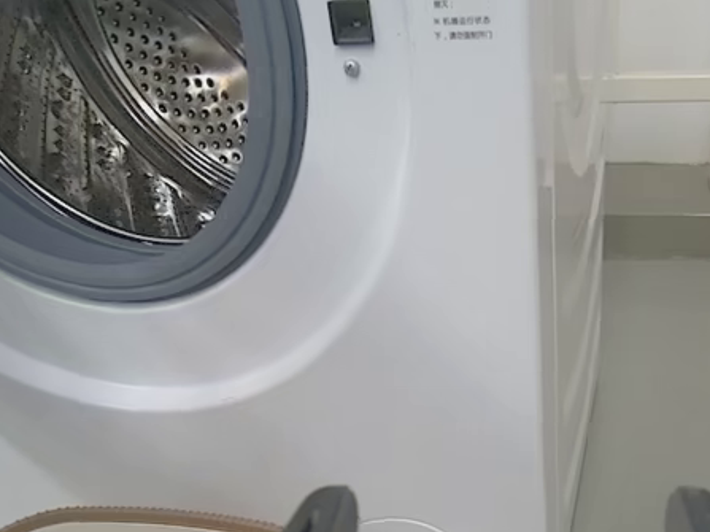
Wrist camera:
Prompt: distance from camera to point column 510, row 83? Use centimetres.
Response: Roughly 39.5 cm

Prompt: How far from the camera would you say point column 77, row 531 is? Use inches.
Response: Roughly 24.6 in

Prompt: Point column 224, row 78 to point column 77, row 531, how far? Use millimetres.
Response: Roughly 447 mm

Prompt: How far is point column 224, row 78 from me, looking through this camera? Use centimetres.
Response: Roughly 83.3 cm

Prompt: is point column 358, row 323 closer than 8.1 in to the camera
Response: No

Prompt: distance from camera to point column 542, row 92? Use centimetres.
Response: Roughly 41.0 cm

